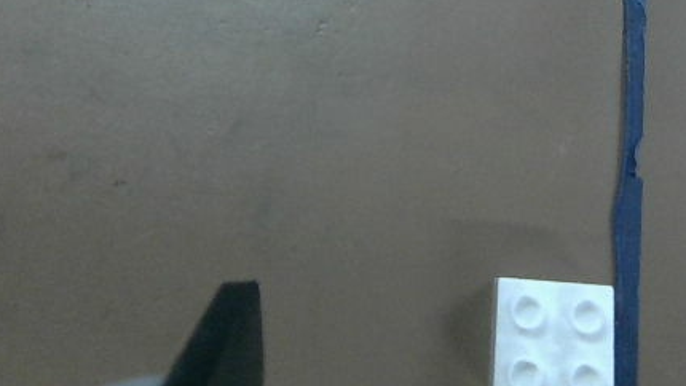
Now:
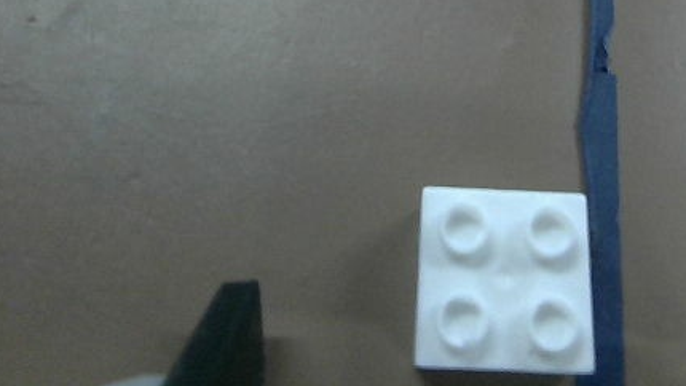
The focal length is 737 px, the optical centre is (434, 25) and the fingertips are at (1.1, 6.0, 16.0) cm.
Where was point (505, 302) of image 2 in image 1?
[555, 363]
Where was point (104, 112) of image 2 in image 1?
[268, 202]
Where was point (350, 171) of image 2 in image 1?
[443, 250]
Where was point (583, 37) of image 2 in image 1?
[618, 147]
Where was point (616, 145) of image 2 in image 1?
[640, 237]
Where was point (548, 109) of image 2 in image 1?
[589, 206]
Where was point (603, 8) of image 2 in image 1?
[635, 123]
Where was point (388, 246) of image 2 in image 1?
[472, 307]
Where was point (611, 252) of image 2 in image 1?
[632, 318]
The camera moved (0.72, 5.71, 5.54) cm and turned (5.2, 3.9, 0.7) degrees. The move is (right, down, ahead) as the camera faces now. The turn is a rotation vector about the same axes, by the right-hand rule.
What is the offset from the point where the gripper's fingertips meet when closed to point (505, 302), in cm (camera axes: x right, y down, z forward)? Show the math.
Match in image 1: (555, 363)
Lens distortion: small
Corrected for the turn = (555, 363) rotated by (-5.2, -3.9, -0.7) degrees = (513, 443)
Disparity in y = 443 - 302 = 141 px
Pixels from centre = 443 - 25 = 418 px
Depth = (focal length * move down - pixels from centre * move ahead) / disparity = (737 * 5.71 - 418 * 5.54) / 141 = (4208.27 - 2315.72) / 141 = 1892.55 / 141 = 13.4 cm
Right of the camera = (x - centre x) * depth / focal length = (505 - 434) * 13.4 / 737 = 1.3 cm
Down from the camera = (y - centre y) * depth / focal length = (302 - 25) * 13.4 / 737 = 5.0 cm
Offset = (right, down, depth) - fingertips = (1.3, 5.0, 13.4) - (1.1, 6.0, 16.0) = (0.2, -1.0, -2.6) cm
Between the fingers? maybe
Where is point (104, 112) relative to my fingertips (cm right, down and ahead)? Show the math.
Match in image 1: (268, 202)
Lens distortion: small
Corrected for the turn = (268, 202) rotated by (-5.2, -3.9, -0.7) degrees = (212, 281)
Disparity in y = 281 - 112 = 169 px
Pixels from centre = 281 - 25 = 256 px
Depth = (focal length * move down - pixels from centre * move ahead) / disparity = (737 * 5.71 - 256 * 5.54) / 169 = (4208.27 - 1418.24) / 169 = 2790.03 / 169 = 16.5 cm
Right of the camera = (x - centre x) * depth / focal length = (104 - 434) * 16.5 / 737 = -7.4 cm
Down from the camera = (y - centre y) * depth / focal length = (112 - 25) * 16.5 / 737 = 1.9 cm
Offset = (right, down, depth) - fingertips = (-7.4, 1.9, 16.5) - (1.1, 6.0, 16.0) = (-8.5, -4.1, 0.5) cm
Between the fingers? no
